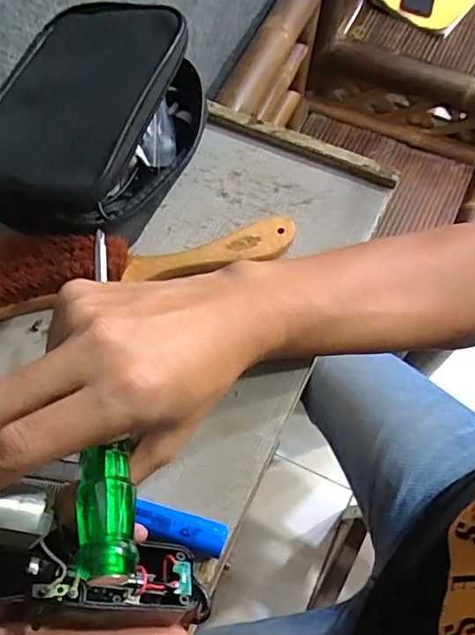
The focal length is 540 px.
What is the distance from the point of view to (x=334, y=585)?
3.200ft

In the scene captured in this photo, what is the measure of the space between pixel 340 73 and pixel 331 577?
1.017 metres

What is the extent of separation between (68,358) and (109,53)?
0.245 metres

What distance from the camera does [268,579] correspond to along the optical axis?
1.092m

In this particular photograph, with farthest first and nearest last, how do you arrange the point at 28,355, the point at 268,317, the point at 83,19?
the point at 83,19 → the point at 28,355 → the point at 268,317

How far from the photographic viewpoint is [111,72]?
0.361 m

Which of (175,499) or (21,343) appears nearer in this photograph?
(175,499)

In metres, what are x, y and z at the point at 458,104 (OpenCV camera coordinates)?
(0.450, -0.430, 1.186)

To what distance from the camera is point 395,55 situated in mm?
1222

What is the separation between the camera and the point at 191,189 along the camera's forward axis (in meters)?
0.410

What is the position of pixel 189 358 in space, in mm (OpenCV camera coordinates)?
(-22, 19, 238)

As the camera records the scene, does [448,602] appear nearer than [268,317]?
No

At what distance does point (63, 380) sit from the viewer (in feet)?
0.688

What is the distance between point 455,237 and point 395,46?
102.6 centimetres

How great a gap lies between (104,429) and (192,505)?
0.416 feet

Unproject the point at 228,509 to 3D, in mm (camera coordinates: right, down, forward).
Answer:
(-6, 115, 310)

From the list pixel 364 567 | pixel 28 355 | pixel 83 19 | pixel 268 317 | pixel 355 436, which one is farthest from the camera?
pixel 364 567

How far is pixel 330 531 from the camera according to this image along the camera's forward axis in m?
1.135

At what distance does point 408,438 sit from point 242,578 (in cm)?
62.2

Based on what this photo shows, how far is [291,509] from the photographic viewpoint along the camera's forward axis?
1158 mm

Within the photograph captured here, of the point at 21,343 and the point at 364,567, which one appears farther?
the point at 364,567

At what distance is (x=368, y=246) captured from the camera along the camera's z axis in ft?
1.149

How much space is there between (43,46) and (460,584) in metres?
0.507
